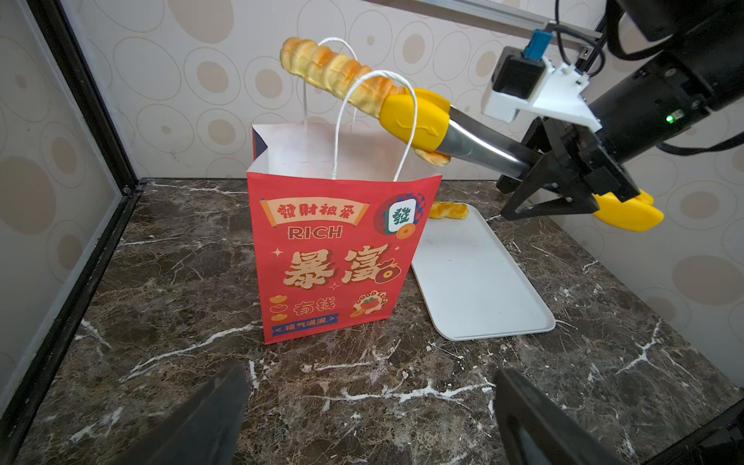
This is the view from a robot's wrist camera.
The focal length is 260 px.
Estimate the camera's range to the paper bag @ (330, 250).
It's about 12.5 inches away.
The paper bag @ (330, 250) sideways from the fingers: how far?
Maybe 1.9 inches to the left.
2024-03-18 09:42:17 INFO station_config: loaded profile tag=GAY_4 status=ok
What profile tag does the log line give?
The profile tag is GAY_4.
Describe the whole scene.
A robot arm with a yellow-tipped gripper holds a long golden-brown item that looks like bread above a red paper bag with white handles. The bag stands on a dark marble-patterned surface beside a white tray with another golden-brown piece on it. Behind them is a pale wall covered in a pattern of circles and ovals.
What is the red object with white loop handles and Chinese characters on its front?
A paper gift bag
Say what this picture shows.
A robot gripper holds a long, bread-like item over an open red paper bag on a dark marbled table, with a white tray next to it.
